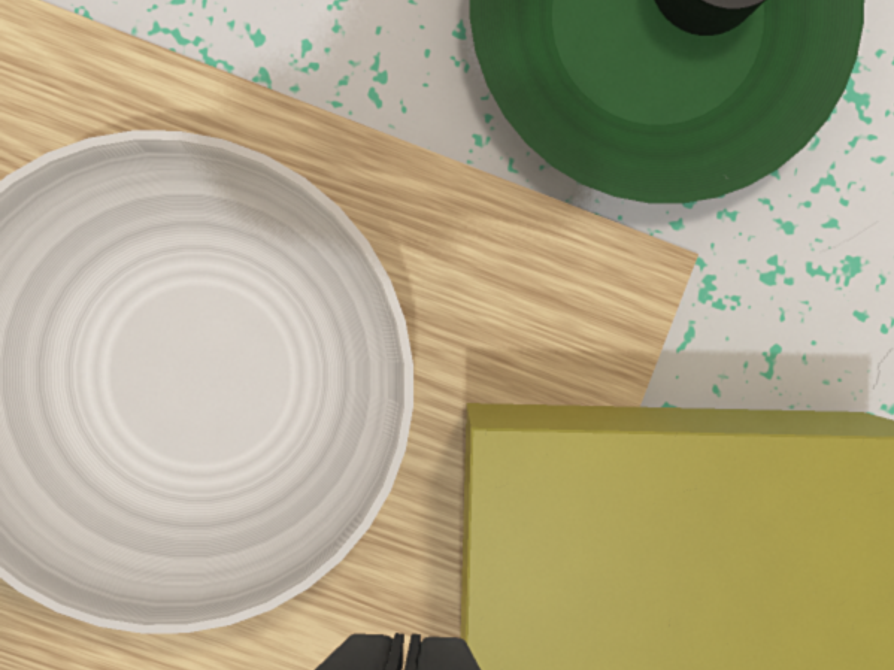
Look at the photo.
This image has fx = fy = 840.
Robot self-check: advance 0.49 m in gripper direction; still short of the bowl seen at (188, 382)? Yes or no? no
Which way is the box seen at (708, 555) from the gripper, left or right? Right for the box seen at (708, 555).
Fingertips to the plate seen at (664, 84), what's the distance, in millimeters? My estimate: 273 mm.
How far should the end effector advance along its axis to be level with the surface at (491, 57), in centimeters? 20.5 cm along the approach axis.
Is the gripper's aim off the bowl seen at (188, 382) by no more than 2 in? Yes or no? no
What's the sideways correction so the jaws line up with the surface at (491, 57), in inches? 0.6 in right, roughly.
